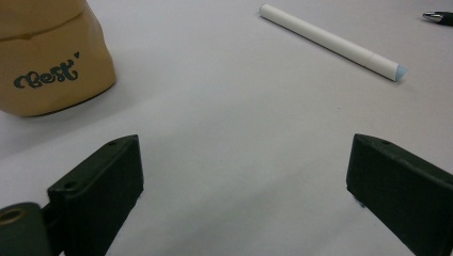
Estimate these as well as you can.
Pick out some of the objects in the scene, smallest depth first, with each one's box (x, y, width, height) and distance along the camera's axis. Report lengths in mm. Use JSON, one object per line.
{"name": "brown paper bag", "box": [0, 0, 115, 116], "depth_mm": 134}
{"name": "white marker", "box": [260, 4, 147, 77], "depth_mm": 189}

